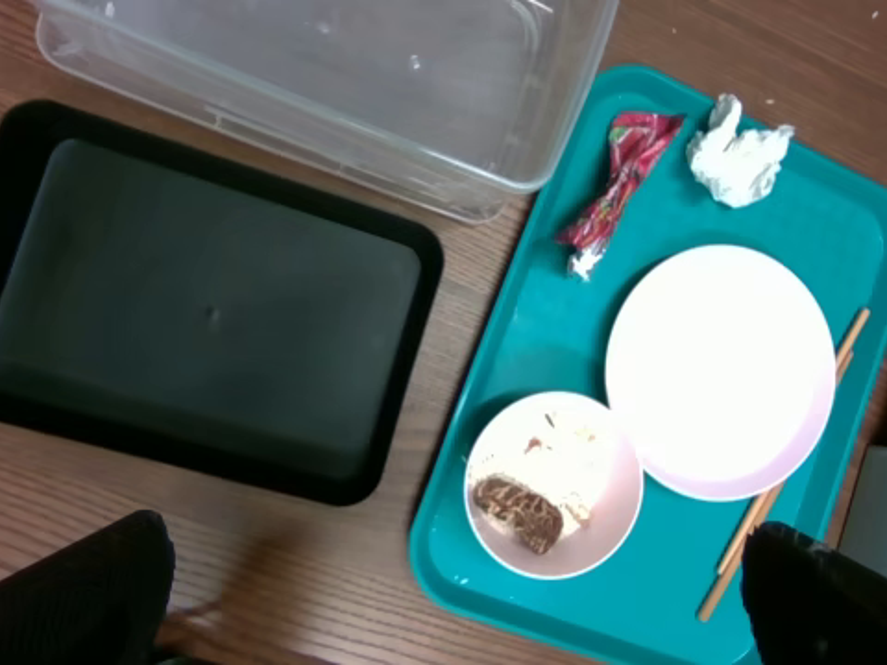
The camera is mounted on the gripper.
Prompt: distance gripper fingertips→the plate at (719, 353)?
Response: Roughly 41.0 centimeters.

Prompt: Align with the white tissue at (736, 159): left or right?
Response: The answer is right.

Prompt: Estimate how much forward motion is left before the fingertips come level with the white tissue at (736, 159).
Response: That'd be 37.0 centimeters.

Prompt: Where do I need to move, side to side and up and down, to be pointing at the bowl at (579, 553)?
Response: About 8.1 centimeters to the right and 23.8 centimeters down.

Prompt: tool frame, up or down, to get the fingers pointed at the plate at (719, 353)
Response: For pointing at the plate at (719, 353), the required vertical shift in the end effector's frame is down.

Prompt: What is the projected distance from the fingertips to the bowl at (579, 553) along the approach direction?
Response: About 22.7 centimeters, forward only.

